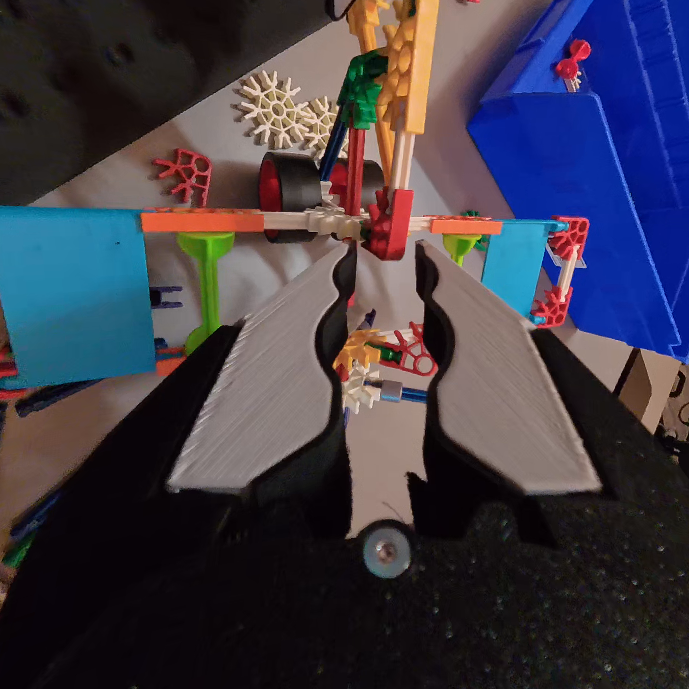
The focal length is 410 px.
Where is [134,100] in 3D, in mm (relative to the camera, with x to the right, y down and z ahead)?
(-82, -98, 161)

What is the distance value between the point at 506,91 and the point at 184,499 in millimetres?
280

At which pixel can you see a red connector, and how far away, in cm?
(391, 223), 12.0 cm

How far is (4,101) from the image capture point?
0.14 m

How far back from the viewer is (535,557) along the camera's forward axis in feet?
0.17

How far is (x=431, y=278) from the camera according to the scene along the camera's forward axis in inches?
4.60

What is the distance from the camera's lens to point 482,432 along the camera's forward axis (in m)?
0.07

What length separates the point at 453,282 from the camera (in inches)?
4.21

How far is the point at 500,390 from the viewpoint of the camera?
0.08 metres

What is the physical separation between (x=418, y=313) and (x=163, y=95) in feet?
0.64

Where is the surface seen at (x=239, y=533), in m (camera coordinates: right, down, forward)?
(-0.014, 0.027, 0.067)

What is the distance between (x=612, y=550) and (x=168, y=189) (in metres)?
0.20

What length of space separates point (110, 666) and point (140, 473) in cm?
2.6

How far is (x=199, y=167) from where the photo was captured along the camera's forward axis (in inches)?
7.64

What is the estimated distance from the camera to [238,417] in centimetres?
7.8
